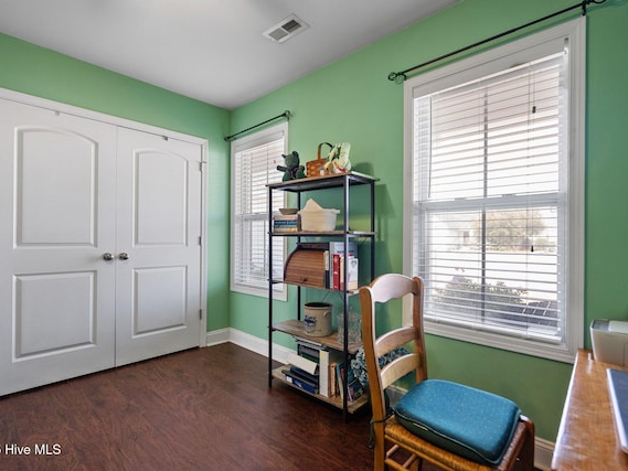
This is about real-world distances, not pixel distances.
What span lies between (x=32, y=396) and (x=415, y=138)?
3.16m

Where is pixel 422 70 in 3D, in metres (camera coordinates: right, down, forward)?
(0.68, -1.04, 2.05)

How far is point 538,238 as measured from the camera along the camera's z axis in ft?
5.41

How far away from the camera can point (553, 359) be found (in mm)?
1566

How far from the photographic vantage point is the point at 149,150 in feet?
9.71

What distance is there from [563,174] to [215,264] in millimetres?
3005

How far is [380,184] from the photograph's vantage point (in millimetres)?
2259

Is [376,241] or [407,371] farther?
[376,241]

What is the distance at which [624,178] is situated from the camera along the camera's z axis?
55.9 inches

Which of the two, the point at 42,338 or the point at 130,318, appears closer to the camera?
the point at 42,338

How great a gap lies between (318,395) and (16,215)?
245 centimetres

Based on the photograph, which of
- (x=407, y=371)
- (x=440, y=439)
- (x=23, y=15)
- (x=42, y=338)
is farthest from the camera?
(x=42, y=338)

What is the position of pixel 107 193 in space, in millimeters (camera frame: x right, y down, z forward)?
(-1713, -348, 2700)

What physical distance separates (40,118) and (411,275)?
2873mm

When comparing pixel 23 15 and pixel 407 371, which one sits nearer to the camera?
pixel 407 371

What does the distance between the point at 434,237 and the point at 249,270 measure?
2.02m

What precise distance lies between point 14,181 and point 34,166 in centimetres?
16

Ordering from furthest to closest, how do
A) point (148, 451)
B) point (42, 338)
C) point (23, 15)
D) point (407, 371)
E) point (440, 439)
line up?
point (42, 338), point (23, 15), point (148, 451), point (407, 371), point (440, 439)

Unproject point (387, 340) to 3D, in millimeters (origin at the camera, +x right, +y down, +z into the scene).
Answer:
(293, 416, 1292)

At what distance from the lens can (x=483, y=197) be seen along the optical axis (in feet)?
5.98

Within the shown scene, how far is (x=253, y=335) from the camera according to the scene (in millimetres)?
3262

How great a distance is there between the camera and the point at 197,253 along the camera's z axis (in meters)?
3.30

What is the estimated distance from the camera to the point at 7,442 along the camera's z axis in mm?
1766
